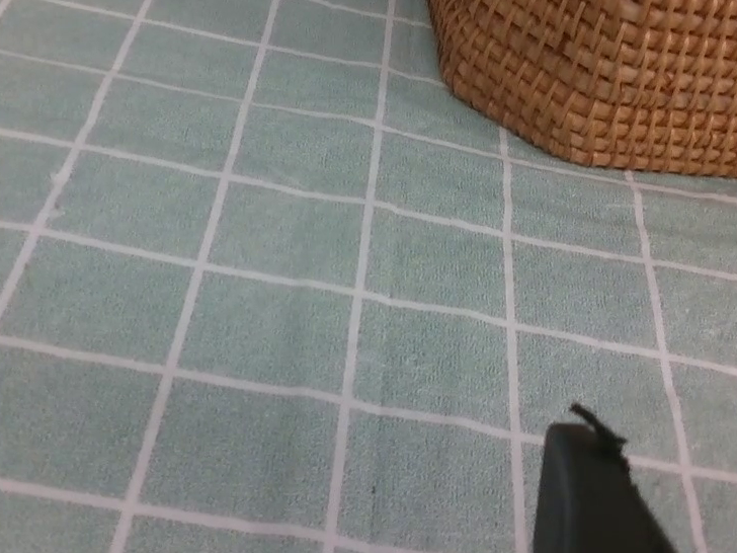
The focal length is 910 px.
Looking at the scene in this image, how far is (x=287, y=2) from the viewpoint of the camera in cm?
36.9

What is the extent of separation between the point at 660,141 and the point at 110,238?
19.3 centimetres

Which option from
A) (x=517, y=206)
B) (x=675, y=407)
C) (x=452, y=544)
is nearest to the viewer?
(x=452, y=544)

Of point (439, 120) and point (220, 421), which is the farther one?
point (439, 120)

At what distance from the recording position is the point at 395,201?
0.298 meters

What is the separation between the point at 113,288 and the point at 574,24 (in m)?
0.170

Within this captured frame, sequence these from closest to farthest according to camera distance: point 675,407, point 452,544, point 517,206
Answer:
point 452,544 < point 675,407 < point 517,206

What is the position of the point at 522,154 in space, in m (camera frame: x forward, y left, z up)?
(0.332, -0.056, 0.044)

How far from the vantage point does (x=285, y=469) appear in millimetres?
220

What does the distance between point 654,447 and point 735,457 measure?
0.024 m

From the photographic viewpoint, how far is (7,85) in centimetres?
29.5

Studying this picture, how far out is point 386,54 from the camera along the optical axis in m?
0.359

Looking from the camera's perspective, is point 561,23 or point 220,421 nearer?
point 220,421

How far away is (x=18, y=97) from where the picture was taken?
0.292m

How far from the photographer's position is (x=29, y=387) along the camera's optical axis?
0.219m

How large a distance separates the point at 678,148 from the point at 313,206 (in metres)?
0.137

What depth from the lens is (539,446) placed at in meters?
0.243

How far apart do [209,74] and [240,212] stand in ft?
0.235

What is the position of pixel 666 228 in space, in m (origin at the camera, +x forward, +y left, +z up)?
(0.320, -0.103, 0.017)

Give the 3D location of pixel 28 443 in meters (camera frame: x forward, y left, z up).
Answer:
(0.209, 0.078, -0.038)

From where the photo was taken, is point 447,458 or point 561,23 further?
point 561,23

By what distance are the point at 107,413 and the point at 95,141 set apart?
104 mm

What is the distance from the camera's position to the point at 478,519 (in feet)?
0.730
